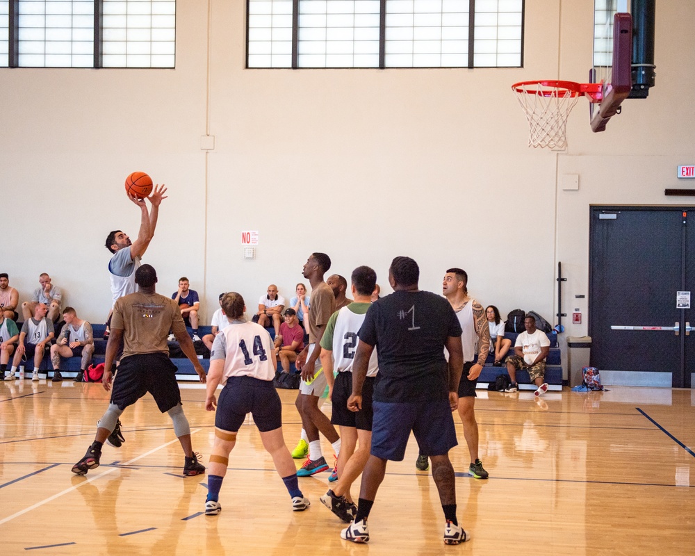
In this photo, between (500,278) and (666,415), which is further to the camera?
(500,278)

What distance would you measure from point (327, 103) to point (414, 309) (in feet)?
32.4

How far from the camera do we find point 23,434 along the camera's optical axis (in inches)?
297

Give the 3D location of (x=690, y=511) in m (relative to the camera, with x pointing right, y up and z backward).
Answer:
(2.41, -1.64, -5.05)

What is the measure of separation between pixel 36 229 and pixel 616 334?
36.3ft

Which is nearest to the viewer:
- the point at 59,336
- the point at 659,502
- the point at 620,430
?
the point at 659,502

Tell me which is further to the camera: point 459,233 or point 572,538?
point 459,233

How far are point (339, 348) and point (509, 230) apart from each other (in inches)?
348

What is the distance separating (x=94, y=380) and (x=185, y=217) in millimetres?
3451

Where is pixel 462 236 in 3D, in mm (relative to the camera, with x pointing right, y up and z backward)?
(2115, 761, -13211)

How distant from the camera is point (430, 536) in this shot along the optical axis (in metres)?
4.47

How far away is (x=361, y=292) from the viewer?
491 cm

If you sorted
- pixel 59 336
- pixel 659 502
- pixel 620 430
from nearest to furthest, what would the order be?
pixel 659 502 → pixel 620 430 → pixel 59 336

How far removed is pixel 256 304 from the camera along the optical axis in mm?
13555

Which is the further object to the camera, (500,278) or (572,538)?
(500,278)

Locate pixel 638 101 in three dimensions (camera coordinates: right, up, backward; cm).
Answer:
(523, 317, -1291)

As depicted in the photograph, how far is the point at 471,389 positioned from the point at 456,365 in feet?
5.13

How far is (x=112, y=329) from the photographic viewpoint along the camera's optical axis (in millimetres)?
5738

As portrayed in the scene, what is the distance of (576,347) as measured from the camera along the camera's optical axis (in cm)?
1254

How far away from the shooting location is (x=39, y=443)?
7059 millimetres

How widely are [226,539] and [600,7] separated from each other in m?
7.65

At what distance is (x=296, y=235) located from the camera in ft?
44.3

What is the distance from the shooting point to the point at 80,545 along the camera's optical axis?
4215mm
